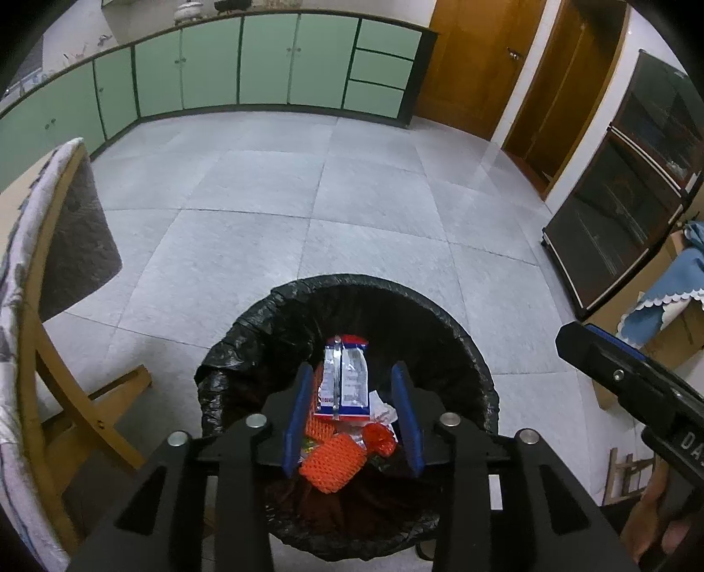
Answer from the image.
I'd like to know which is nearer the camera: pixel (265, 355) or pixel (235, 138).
pixel (265, 355)
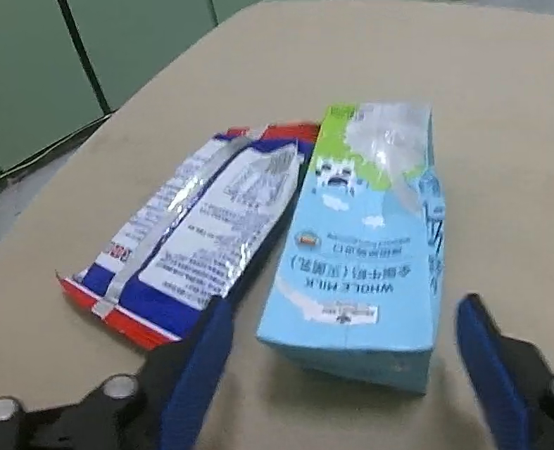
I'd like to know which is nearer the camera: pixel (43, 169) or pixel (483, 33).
pixel (483, 33)
